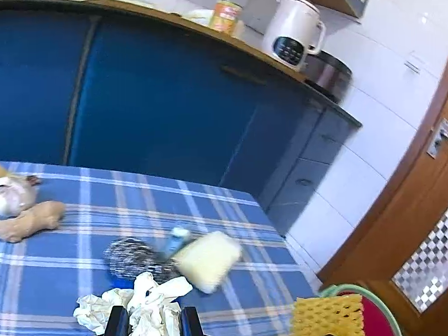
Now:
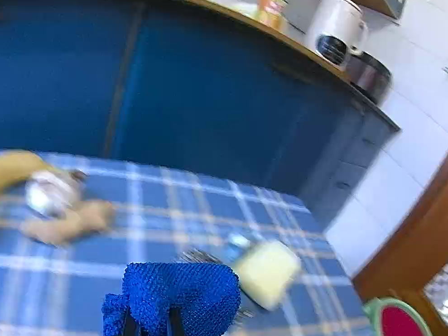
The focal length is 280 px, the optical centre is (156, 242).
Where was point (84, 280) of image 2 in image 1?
[36, 270]
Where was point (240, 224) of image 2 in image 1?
[185, 218]
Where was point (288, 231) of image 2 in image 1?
[234, 223]
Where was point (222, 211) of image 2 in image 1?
[168, 207]
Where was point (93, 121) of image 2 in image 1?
[51, 129]
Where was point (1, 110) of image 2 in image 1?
out of view
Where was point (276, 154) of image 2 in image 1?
[231, 154]
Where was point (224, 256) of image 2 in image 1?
[165, 246]
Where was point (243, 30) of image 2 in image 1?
[194, 37]
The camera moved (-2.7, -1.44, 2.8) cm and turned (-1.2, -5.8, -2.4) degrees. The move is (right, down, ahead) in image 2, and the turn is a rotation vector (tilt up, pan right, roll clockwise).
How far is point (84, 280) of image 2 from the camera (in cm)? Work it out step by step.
In image 1: (36, 270)
Lens distortion: too large to triangulate
Depth ~ 22.8 cm
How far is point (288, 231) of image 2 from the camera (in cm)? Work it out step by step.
In image 1: (234, 223)
Lens distortion: too large to triangulate
Depth ~ 36.2 cm
